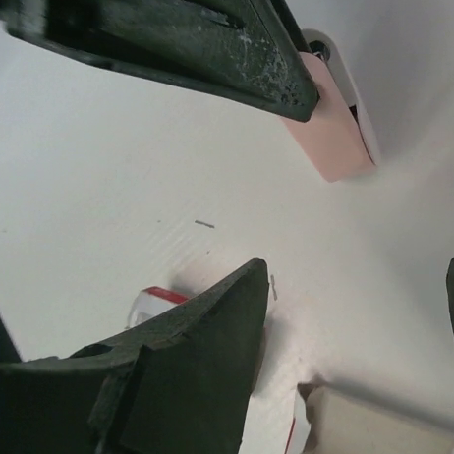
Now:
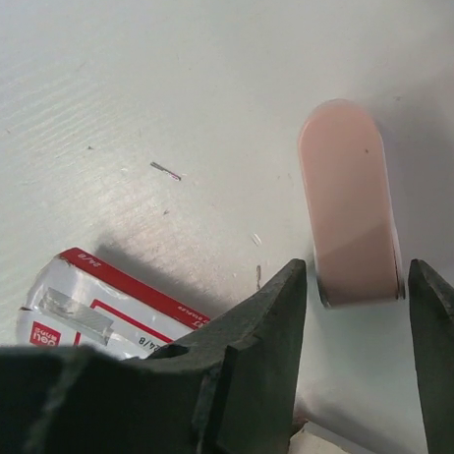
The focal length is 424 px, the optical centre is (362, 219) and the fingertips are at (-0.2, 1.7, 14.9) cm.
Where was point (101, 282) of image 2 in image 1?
[172, 303]
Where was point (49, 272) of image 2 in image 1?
[139, 302]
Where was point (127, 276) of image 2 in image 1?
[186, 297]
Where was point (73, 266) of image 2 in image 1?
[153, 296]
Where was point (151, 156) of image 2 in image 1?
[194, 217]
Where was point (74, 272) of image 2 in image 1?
[152, 297]
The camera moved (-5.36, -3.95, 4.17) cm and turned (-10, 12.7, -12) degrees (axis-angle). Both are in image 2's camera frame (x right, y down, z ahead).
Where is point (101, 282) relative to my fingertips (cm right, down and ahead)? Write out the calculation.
Match in image 1: (172, 303)
Lens distortion: small
With the camera's turn undone = (172, 303) rotated by (10, -12.7, 12) degrees = (40, 178)
Disparity in y = 178 - 282 = -104 px
Pixels from centre = 178 - 219 = -41 px
Depth = (focal length × move down - pixels from centre × move ahead) / disparity = (424 × (-3.95) - (-41) × 4.17) / (-104) = (-1674.8 - (-170.97)) / (-104) = -1503.83 / (-104) = 14.5 cm
Right of the camera = (x - centre x) × depth / focal length = (101 - 362) × 14.5 / 424 = -8.9 cm
Down from the camera = (y - centre y) × depth / focal length = (282 - 219) × 14.5 / 424 = 2.2 cm
From the fingertips = (right, down, depth) - fingertips = (-8.9, 2.2, 14.5) - (-0.2, 1.7, 14.9) = (-8.7, 0.5, -0.4) cm
Between the fingers? no
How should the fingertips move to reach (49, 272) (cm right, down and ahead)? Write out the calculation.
Match in image 1: (139, 302)
Lens distortion: small
With the camera's turn undone = (139, 302) rotated by (10, -12.7, 12) degrees = (-3, 168)
Disparity in y = 168 - 272 = -104 px
Pixels from centre = 168 - 219 = -51 px
Depth = (focal length × move down - pixels from centre × move ahead) / disparity = (424 × (-3.95) - (-51) × 4.17) / (-104) = (-1674.8 - (-212.67)) / (-104) = -1462.13 / (-104) = 14.1 cm
Right of the camera ≈ -10.6 cm
Down from the camera ≈ 1.8 cm
From the fingertips = (right, down, depth) - fingertips = (-10.6, 1.8, 14.1) - (-0.2, 1.7, 14.9) = (-10.4, 0.1, -0.8) cm
Between the fingers? no
